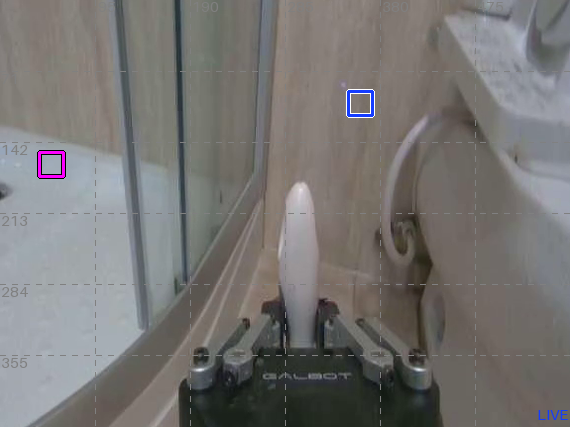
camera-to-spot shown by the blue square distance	726 mm
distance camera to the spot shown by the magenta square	719 mm
